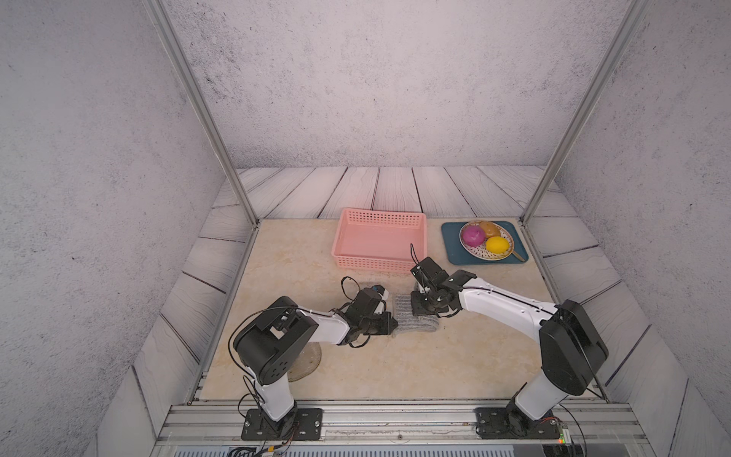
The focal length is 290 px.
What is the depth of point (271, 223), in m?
1.251
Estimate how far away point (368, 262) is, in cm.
102.6
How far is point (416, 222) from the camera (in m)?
1.178
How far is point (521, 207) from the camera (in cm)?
123.5
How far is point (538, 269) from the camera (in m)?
1.083
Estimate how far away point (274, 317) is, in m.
0.514
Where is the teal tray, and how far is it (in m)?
(450, 231), 1.177 m
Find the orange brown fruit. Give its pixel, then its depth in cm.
(489, 229), 111.8 cm
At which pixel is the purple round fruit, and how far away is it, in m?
(472, 235), 1.089 m
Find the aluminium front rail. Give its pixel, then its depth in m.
(428, 424), 0.757 m
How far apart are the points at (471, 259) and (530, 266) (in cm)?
22.7
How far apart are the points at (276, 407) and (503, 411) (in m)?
0.575
